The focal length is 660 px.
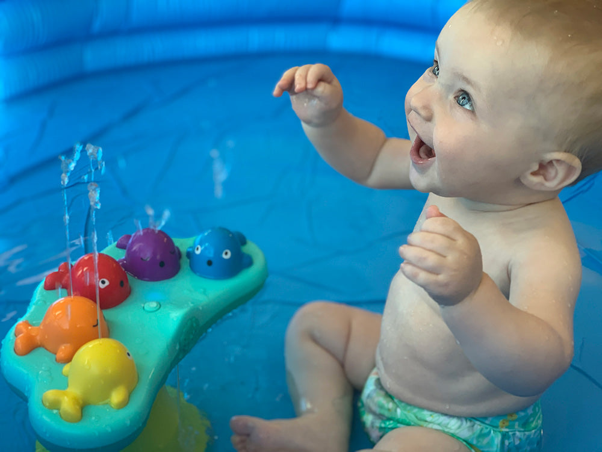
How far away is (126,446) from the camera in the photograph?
842 millimetres

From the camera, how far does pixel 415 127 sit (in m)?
0.72

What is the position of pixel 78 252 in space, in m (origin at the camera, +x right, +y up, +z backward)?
(-0.45, -0.05, -1.33)

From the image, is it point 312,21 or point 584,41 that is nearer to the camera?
point 584,41

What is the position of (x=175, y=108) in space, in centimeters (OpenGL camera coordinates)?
(-36, 34, -188)

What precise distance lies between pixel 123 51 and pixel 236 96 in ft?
1.37

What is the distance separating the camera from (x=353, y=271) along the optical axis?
133cm

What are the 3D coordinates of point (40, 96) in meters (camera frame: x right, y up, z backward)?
(-0.73, 0.36, -1.84)

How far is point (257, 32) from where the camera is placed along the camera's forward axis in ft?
7.56

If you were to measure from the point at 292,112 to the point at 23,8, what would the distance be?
794 millimetres

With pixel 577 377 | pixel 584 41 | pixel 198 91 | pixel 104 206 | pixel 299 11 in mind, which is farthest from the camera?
pixel 299 11

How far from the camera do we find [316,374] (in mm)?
961

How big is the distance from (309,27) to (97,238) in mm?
1375

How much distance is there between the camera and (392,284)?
0.90 meters

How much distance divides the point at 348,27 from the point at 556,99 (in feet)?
6.08

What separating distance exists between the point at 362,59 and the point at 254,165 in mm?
849

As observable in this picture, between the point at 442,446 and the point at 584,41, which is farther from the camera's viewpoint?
the point at 442,446

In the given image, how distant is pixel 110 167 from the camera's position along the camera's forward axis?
1.58m

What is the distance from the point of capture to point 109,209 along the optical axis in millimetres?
1430

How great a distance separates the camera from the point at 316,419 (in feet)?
2.99

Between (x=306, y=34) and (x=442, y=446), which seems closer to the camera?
(x=442, y=446)

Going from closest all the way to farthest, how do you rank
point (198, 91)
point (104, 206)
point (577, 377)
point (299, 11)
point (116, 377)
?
point (116, 377) < point (577, 377) < point (104, 206) < point (198, 91) < point (299, 11)

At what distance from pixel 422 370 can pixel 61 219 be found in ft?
2.92
